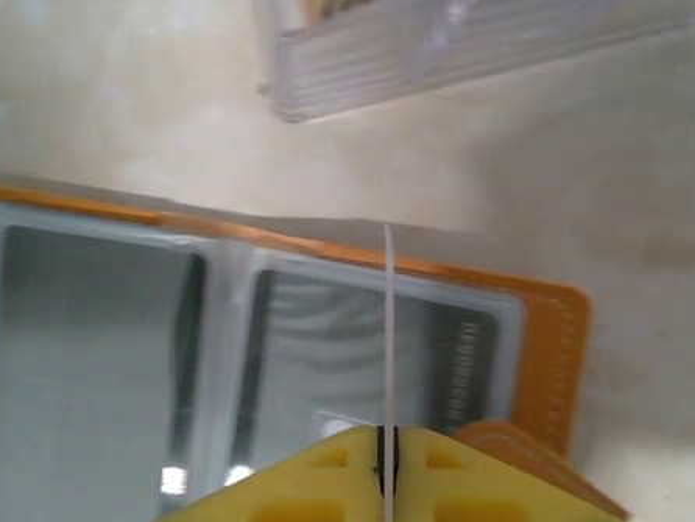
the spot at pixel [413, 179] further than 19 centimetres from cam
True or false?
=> False
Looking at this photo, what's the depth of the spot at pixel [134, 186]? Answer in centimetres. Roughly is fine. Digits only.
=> 16
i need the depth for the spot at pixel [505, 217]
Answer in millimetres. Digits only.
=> 133
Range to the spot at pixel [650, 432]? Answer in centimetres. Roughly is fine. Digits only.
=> 13
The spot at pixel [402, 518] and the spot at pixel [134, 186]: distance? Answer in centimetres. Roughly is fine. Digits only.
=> 12
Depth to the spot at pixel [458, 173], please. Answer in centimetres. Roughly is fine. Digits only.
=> 14
